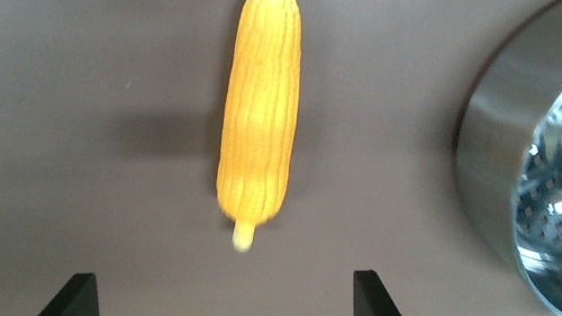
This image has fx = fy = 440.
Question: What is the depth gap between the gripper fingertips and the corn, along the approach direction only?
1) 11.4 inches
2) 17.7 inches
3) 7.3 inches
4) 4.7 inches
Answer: 4) 4.7 inches

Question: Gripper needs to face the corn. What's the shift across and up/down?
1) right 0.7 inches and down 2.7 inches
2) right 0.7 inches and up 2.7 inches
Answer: 2) right 0.7 inches and up 2.7 inches

